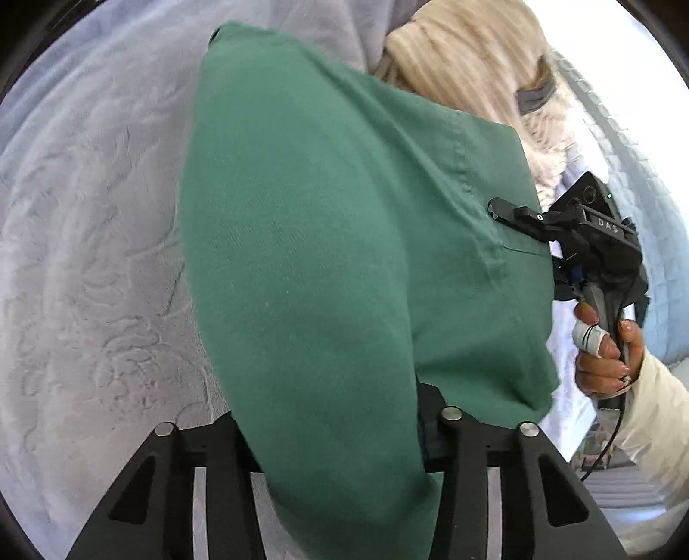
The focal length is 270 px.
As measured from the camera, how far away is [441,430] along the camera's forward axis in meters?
0.072

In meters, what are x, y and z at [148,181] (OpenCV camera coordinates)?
(-0.102, -0.057, 0.103)

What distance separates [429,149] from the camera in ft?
0.551

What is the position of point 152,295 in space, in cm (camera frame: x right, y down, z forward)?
(-9.3, 0.2, 10.5)

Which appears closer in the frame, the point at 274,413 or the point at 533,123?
the point at 274,413

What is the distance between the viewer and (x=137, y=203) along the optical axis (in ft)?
0.331

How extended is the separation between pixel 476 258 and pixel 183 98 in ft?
0.738

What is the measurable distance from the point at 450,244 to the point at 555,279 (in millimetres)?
95

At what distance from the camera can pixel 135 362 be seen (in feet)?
0.309

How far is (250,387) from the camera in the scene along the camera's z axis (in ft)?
0.231

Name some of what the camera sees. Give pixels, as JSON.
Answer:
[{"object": "cream striped garment", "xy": [473, 64]}, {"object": "folded green garment", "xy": [336, 267]}, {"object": "lavender bed cover", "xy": [94, 241]}]

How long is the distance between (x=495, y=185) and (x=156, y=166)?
0.767 ft

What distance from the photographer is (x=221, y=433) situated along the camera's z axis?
6.7 centimetres

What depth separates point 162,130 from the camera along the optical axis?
0.356 feet

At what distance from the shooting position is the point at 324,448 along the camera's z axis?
6.8 cm

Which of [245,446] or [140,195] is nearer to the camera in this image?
[245,446]

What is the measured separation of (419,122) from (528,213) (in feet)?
0.358

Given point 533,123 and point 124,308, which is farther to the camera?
point 533,123
